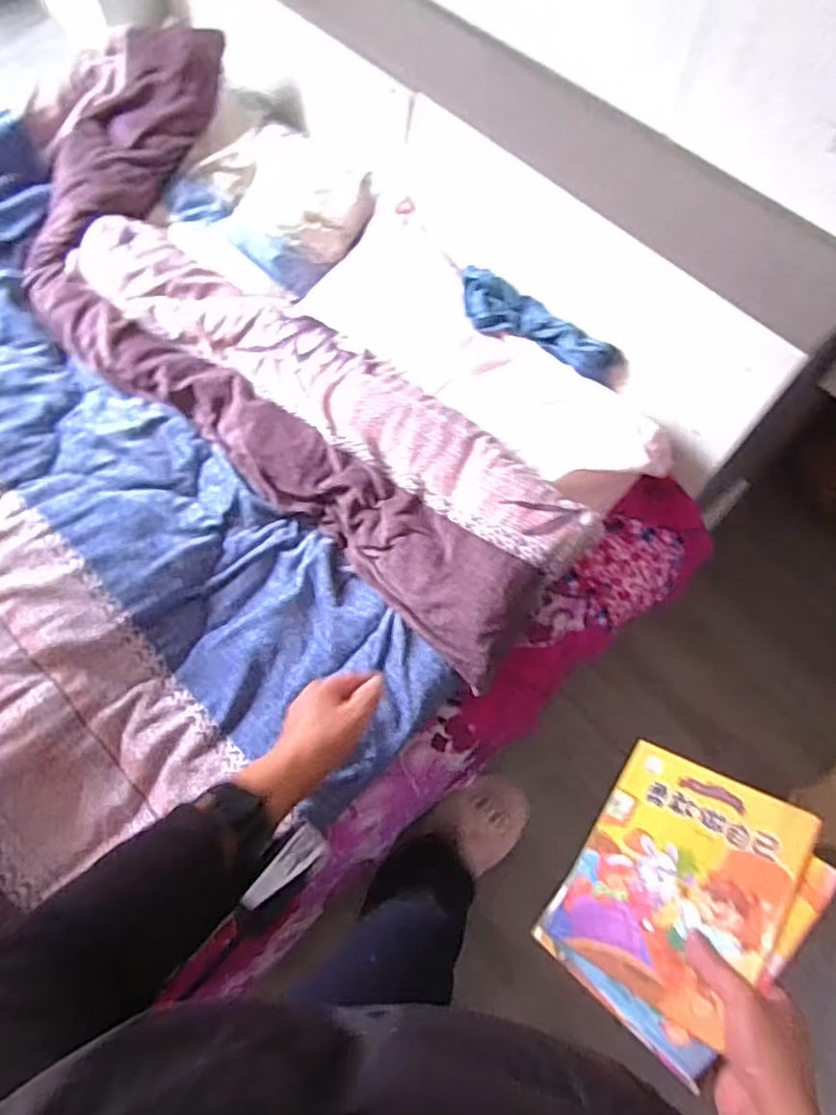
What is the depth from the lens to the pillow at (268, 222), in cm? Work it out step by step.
Edges: (199, 159), (351, 249)
True span across the view ~ 33.6 cm
Span in the image = sqrt((351 - 199)**2 + (249 - 159)**2) = 177 px
Focal length ~ 660 px
Distance from the camera = focal length * true span / span in the image = 660 * 33.6 / 177 = 125.3 cm
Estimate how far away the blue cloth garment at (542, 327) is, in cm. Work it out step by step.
Edges: (461, 272), (623, 372)
True span across the view ~ 30.9 cm
Span in the image = sqrt((623 - 461)**2 + (372 - 272)**2) = 190 px
Distance from the camera = focal length * true span / span in the image = 660 * 30.9 / 190 = 107.3 cm
